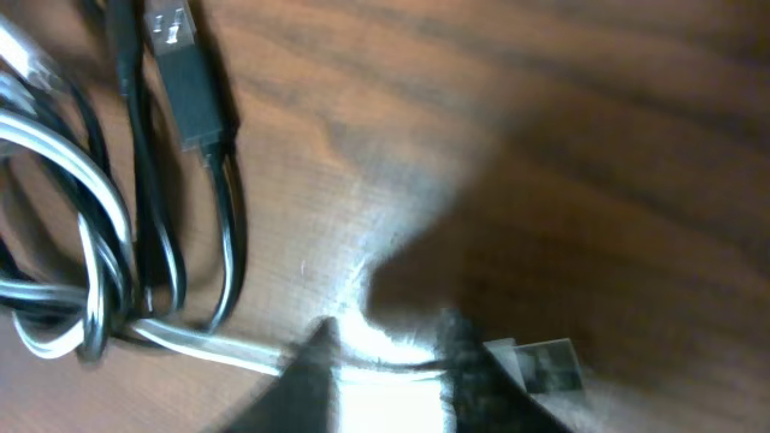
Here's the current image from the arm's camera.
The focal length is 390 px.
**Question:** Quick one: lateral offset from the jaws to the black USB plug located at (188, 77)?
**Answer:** 5.5 centimetres left

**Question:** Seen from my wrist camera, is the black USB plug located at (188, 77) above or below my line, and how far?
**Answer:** 6.1 centimetres up

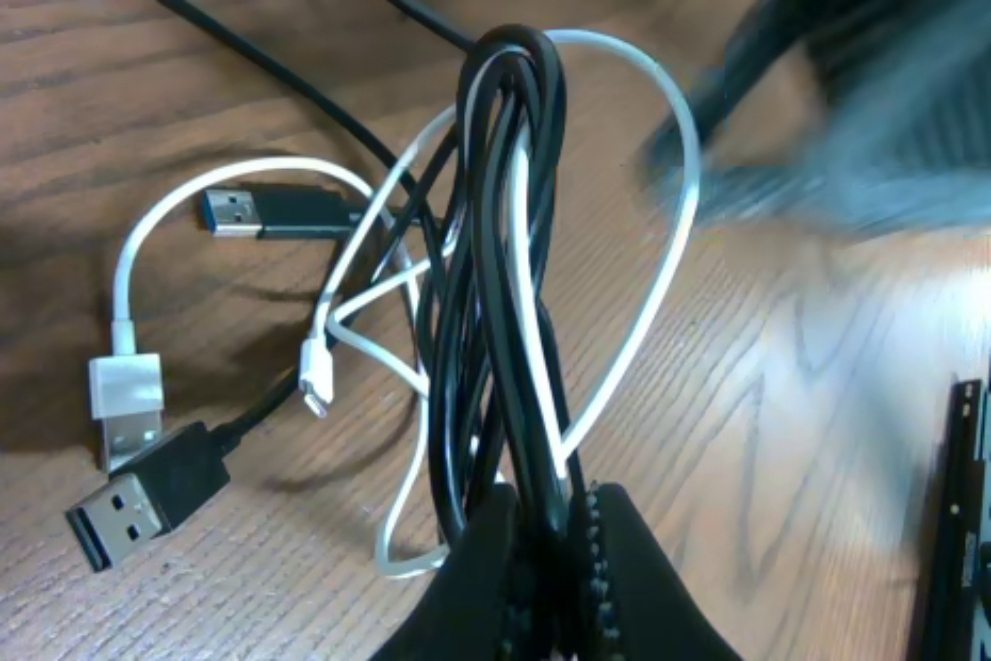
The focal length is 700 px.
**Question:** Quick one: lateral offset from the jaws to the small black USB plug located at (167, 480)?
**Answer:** 8.6 centimetres left

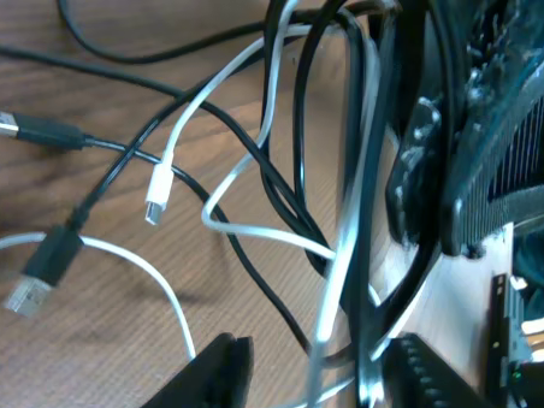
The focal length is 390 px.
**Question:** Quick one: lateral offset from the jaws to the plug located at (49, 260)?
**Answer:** 10.8 centimetres left

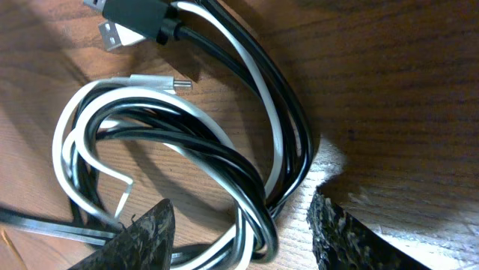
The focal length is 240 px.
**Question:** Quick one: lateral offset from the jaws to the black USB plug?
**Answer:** 3.4 centimetres left

